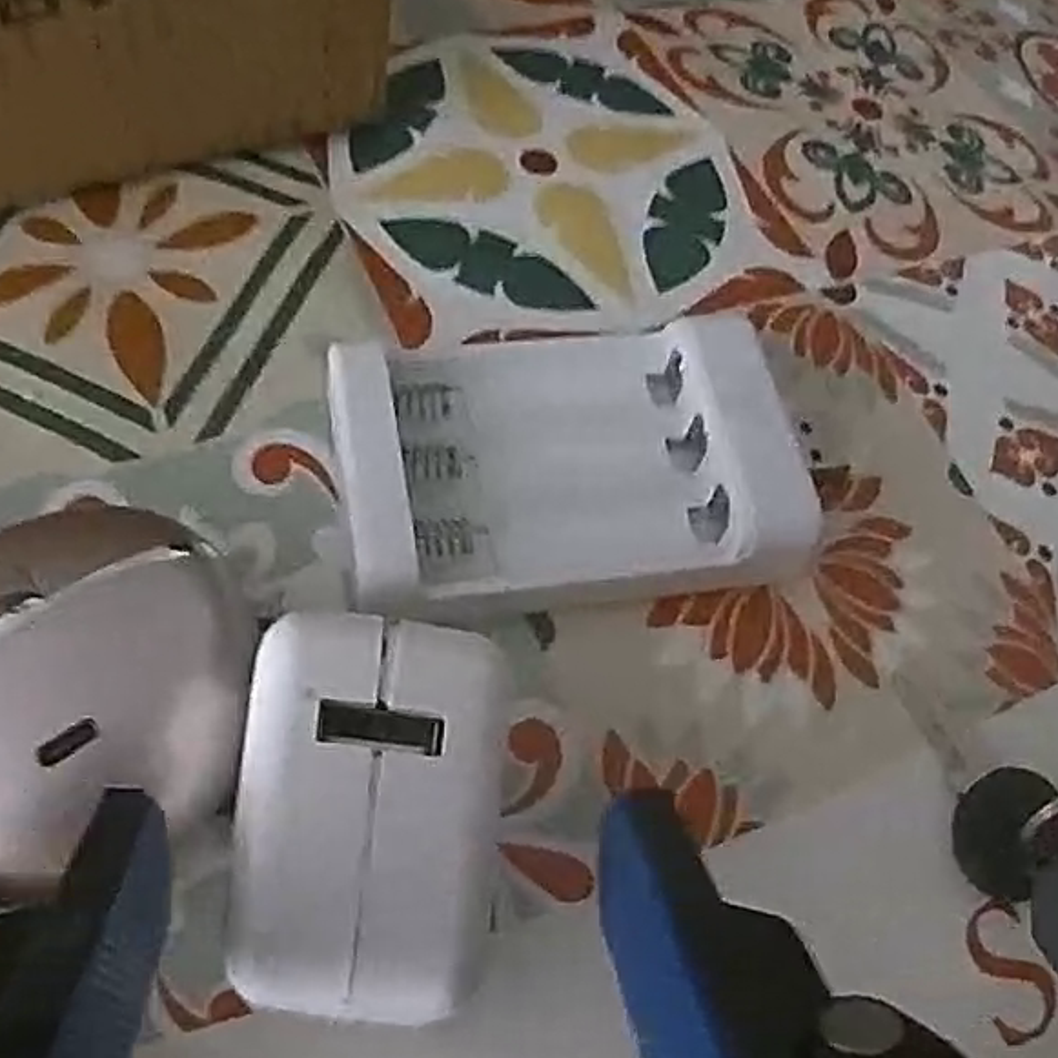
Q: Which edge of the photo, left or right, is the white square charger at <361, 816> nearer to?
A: Left
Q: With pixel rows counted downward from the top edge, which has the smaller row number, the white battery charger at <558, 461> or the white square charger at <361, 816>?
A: The white battery charger
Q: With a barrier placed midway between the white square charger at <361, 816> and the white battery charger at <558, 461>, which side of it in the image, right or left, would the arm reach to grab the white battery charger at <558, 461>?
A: Right
